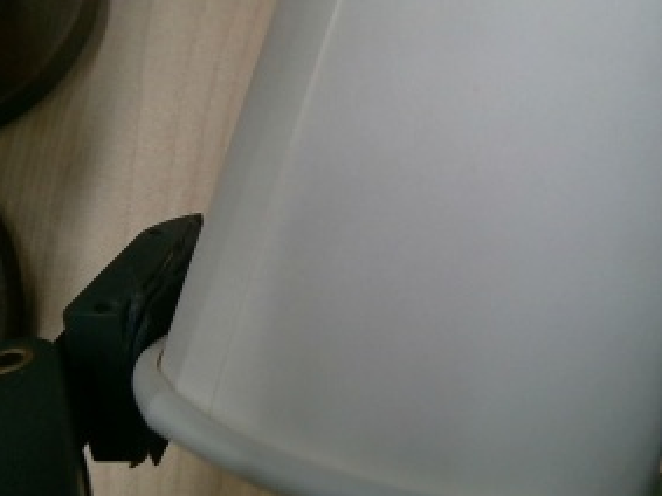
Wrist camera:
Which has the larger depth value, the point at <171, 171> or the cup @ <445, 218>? The point at <171, 171>.
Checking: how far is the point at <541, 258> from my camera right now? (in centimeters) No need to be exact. About 5cm.
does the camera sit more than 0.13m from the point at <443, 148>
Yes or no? No.
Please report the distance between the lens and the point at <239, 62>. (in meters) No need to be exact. About 0.16m.
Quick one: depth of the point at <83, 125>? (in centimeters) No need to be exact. About 15cm.
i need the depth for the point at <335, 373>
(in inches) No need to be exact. About 2in.
